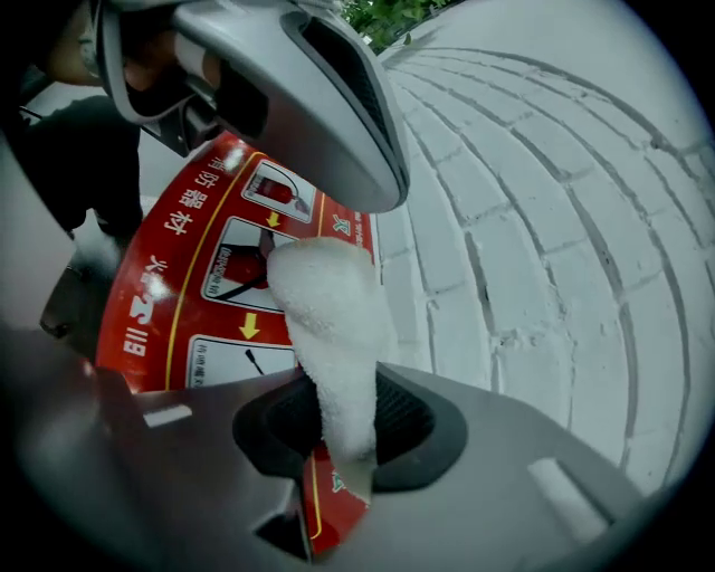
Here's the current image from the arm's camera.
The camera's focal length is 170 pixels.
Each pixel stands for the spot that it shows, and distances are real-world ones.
Query: Give an estimate of the distance between the point at 229,212 and the point at 318,321. Tell me briefly.
Result: Close to 101 millimeters.
Query: What is the Euclidean distance between the point at 408,141 and the point at 270,208? Tell me briefly.
Result: Close to 330 millimeters.
Query: Depth reading at the point at 464,346? Answer in a sentence.
Result: I'd say 139 millimeters.
Query: Along the viewing direction, how far away is the point at 229,212? Tell me briefly.
Result: Maybe 99 millimeters.
Query: Work out how much farther the point at 408,141 lies from the camera than the point at 318,321 does. Answer in a sentence.
Result: The point at 408,141 sits 197 millimeters further back.
Query: does the point at 270,208 sit further than 60 millimeters away from the lens
Result: Yes.
